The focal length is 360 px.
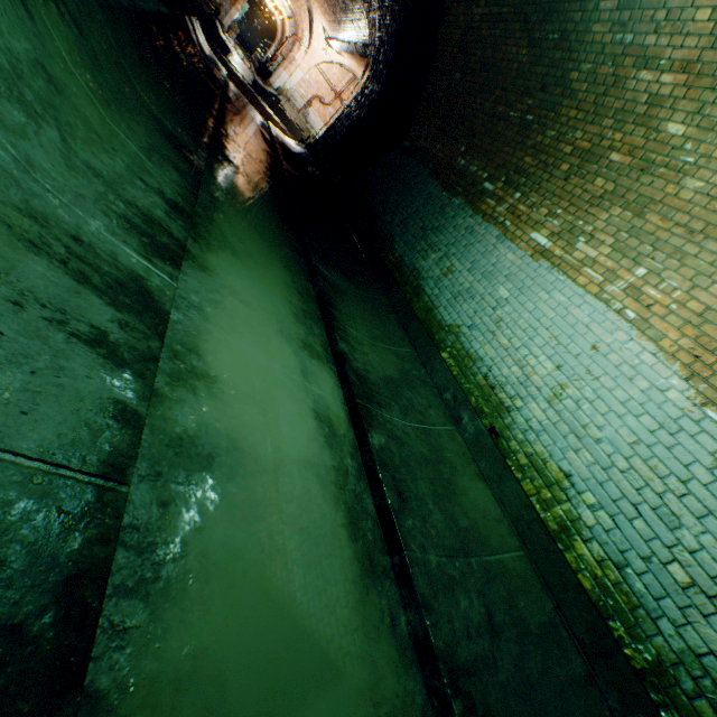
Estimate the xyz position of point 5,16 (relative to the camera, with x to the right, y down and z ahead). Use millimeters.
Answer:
(-1700, -1646, 1725)

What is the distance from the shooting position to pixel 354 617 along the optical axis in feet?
5.65

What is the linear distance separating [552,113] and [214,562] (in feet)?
20.9

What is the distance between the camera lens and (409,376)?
4199mm

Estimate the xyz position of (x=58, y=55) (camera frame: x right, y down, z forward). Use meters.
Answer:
(-1.77, -1.79, 2.12)

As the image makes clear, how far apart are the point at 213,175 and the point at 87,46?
5.42 ft

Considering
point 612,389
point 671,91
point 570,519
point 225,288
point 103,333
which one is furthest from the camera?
point 671,91

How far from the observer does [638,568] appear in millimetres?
2592

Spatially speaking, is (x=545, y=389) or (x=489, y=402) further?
(x=489, y=402)

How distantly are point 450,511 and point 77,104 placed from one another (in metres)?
3.75

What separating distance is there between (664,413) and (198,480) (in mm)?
3447

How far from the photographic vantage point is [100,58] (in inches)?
106

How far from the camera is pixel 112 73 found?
9.25 ft

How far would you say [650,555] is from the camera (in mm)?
2584

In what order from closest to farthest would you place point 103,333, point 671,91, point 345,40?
point 103,333, point 671,91, point 345,40

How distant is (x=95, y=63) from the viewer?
102 inches

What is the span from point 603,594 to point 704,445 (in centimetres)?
134

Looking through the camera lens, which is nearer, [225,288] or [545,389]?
[225,288]

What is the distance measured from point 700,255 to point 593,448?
198 cm

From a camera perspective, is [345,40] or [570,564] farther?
[345,40]

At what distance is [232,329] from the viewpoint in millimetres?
2445

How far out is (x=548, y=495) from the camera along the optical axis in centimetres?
316

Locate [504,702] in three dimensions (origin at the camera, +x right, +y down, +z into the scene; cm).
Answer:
(80, 189, 197)
